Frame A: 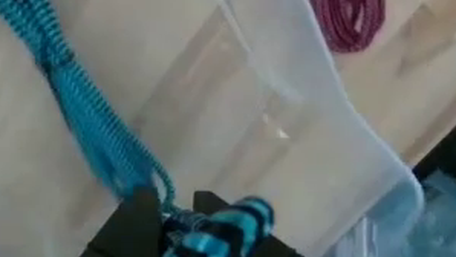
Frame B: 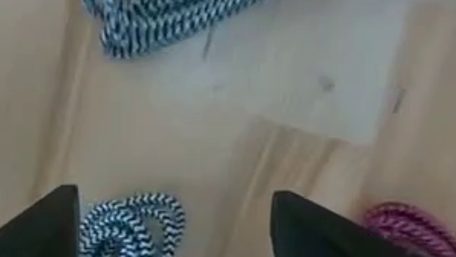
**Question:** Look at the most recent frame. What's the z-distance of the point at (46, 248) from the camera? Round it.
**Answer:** Maybe 7 cm.

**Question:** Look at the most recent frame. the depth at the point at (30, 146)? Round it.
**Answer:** That's 14 cm.

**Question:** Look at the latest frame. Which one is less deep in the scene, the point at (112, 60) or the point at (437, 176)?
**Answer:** Closer: the point at (112, 60)

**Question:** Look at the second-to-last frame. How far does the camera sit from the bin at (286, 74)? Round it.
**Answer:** It's roughly 23 cm from the lens.

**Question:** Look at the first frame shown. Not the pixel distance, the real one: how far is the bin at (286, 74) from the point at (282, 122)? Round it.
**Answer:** Estimated: 3 cm.

